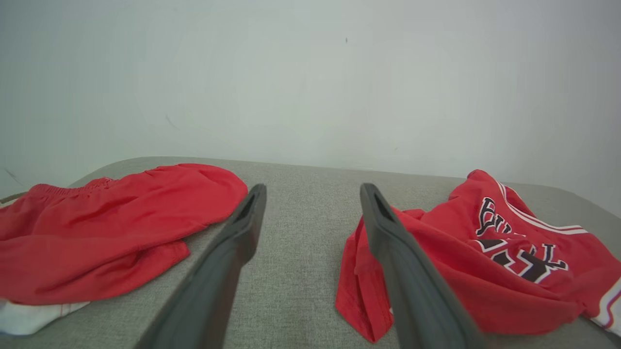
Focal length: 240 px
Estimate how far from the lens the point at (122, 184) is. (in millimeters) It's 266 millimeters away.
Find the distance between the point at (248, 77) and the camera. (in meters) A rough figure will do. Depth: 0.52 meters.
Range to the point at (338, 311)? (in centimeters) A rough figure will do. I'd say 19 centimeters.
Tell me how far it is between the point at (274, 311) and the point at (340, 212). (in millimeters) It's about 152 millimeters.
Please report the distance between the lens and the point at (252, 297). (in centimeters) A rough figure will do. 19 centimeters from the camera.
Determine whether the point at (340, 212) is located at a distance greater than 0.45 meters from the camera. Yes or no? No.
